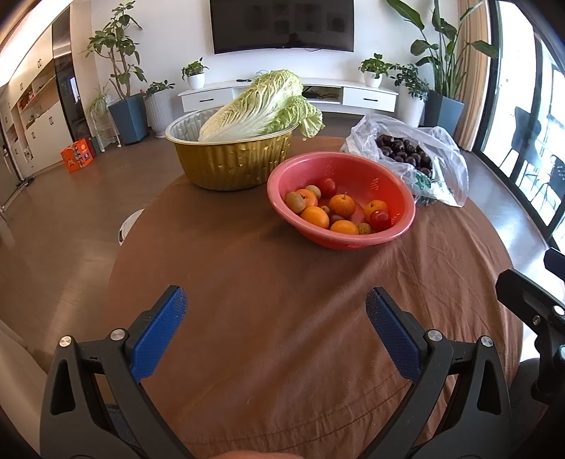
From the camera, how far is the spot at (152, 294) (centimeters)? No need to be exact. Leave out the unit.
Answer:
22
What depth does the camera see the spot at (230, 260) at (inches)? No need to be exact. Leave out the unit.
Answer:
10
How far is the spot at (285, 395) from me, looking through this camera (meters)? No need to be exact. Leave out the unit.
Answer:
0.15
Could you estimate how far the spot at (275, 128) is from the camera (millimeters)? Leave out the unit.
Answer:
320
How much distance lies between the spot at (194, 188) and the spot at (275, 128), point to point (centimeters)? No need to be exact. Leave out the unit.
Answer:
18
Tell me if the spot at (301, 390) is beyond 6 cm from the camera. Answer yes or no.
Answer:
yes
